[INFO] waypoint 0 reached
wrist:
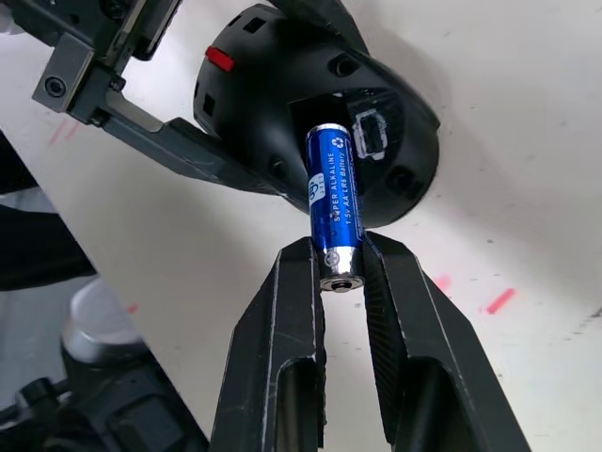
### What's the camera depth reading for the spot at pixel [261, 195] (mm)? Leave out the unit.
160

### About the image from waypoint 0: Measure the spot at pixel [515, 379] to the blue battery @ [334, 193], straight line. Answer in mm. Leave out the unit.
89

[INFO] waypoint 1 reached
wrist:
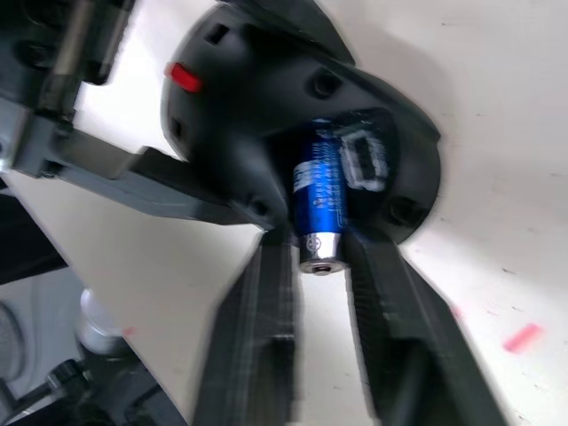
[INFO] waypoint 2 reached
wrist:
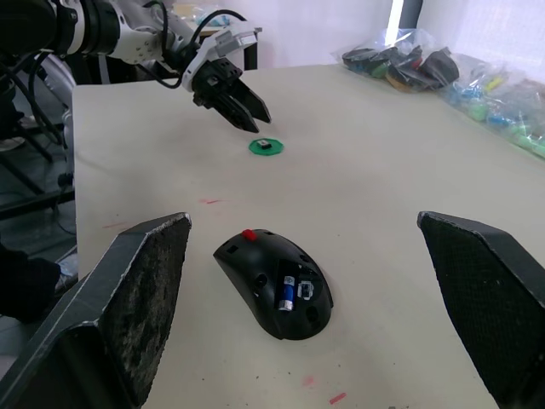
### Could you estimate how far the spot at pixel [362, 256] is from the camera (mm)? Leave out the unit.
291

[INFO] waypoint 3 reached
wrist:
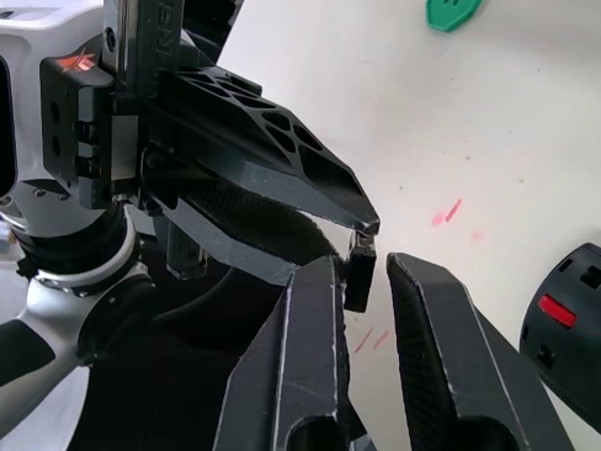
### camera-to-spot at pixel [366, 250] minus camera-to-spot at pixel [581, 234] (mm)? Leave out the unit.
-98

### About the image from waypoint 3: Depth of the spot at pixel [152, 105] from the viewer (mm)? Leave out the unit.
133

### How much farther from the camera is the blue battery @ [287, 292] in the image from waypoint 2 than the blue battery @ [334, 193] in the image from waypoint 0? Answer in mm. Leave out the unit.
131

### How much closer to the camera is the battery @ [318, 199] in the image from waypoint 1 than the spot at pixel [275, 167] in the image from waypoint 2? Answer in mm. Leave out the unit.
320

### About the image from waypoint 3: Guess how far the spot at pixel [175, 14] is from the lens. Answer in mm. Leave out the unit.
132

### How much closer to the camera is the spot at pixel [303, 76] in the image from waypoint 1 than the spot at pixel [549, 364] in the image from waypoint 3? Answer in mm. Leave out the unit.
84

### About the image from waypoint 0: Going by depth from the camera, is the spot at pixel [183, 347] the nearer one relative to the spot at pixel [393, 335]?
No

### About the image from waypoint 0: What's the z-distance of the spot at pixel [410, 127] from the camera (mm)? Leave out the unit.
121

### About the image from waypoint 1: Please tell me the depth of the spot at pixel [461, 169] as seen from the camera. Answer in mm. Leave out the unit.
102

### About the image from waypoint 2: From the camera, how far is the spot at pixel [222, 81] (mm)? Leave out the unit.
426

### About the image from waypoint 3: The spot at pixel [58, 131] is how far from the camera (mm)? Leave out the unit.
138

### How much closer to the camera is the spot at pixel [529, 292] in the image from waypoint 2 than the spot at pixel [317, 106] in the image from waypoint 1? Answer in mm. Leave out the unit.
34

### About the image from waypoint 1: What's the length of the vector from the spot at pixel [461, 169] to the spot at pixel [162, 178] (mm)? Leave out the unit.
91

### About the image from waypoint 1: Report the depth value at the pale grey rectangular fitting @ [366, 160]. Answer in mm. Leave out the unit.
100

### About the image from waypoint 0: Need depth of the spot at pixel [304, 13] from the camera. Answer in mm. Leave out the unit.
125

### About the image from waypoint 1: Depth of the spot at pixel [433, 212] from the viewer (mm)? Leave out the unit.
107

